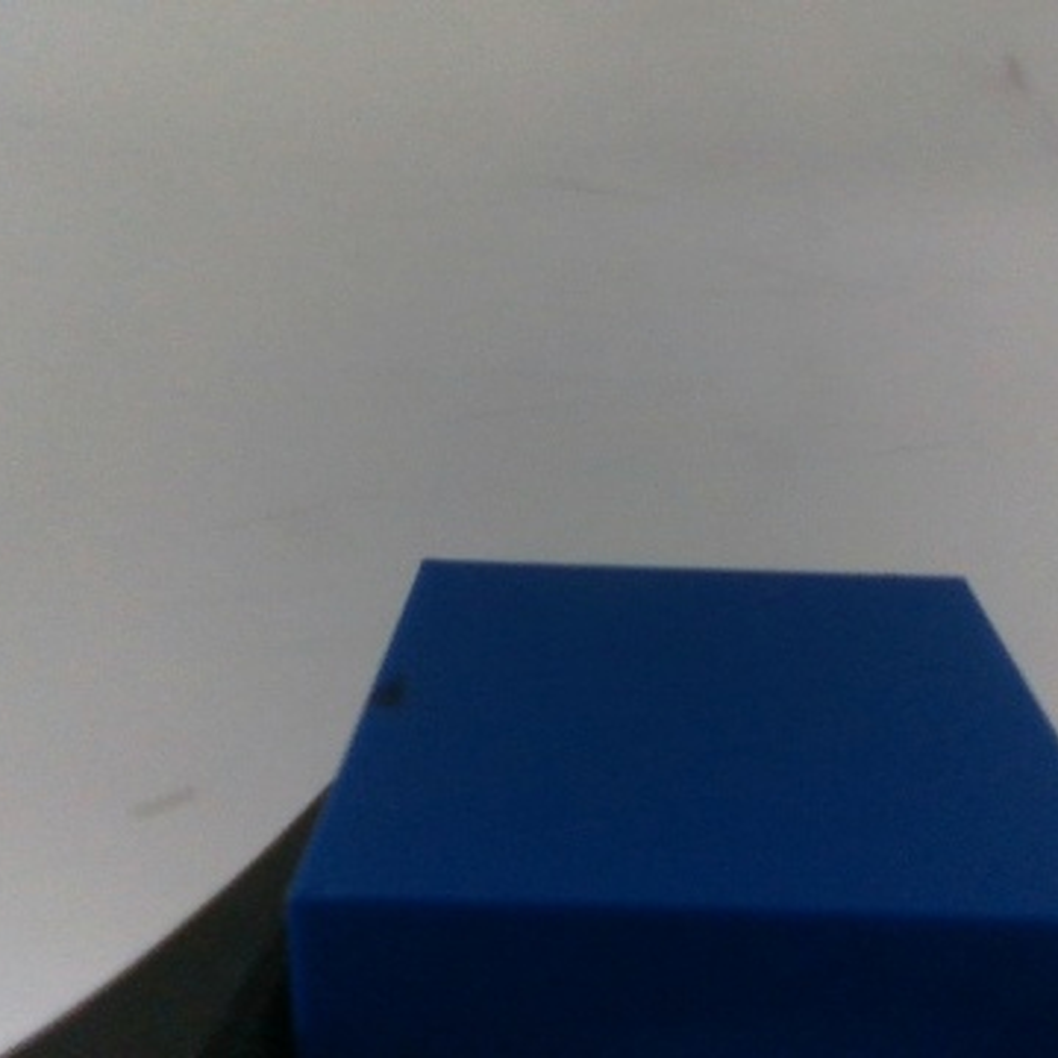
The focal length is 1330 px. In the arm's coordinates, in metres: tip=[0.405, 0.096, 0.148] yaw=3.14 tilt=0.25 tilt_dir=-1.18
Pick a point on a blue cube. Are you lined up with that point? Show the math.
Blue cube: pixel (712, 827)
Going straight down, the gripper lands at: (686, 880)
Error right in the image ≈ 0.003 m
Error up in the image ≈ 0.014 m
Image right, in the arm's axes = (cos(yaw), sin(yaw)) = (cos(3.14), sin(3.14)) = (-1.000, 0.002)
Image up, in the arm's axes = (-sin(yaw), cos(yaw)) = (-0.002, -1.000)
Move = error right · image right + error up · image up = 0.003 · (-1.000, 0.002) + 0.014 · (-0.002, -1.000) = (-0.003, -0.014) m
Goal = tip + move = (0.405, 0.096) + (-0.003, -0.014) = (0.402, 0.082) m
Distance to move = √((-0.003)² + (-0.014)²) = 0.014 m
Lined up (within 0.02 m)? 0.014 < 0.02, so yes
